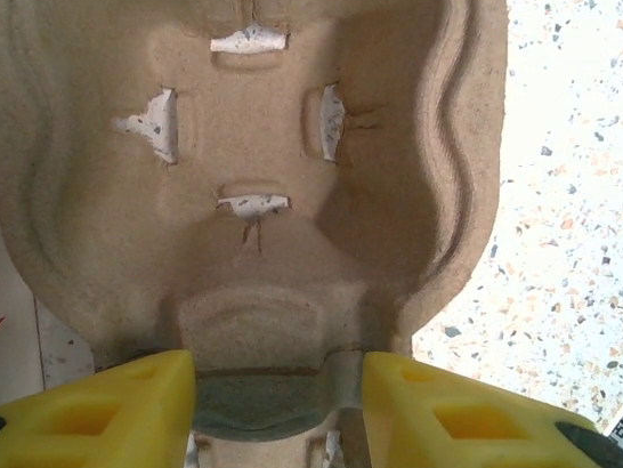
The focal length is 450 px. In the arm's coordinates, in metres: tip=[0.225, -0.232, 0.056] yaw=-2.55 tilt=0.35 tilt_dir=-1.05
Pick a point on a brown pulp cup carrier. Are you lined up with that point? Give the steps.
Brown pulp cup carrier: pixel (255, 42)
Going straight down, the gripper lands at: (277, 369)
Gap right in the picture ≈ -0.006 m
Gap up in the picture ≈ 0.077 m
Picture right, in the arm's axes = (cos(yaw), sin(yaw)) = (cos(-2.55), sin(-2.55)) = (-0.830, -0.558)
Picture up, in the arm's axes = (-sin(yaw), cos(yaw)) = (0.558, -0.830)
Move = gap right * picture right + gap up * picture up = -0.006 * (-0.830, -0.558) + 0.077 * (0.558, -0.830) = (0.048, -0.061) m
Goal = tip + move = (0.225, -0.232) + (0.048, -0.061) = (0.273, -0.293) m
Length of the move = sqrt(0.048^2 + (-0.061)^2) = 0.078 m
Lined up (within 0.02 m)? 0.078 >= 0.02, so no
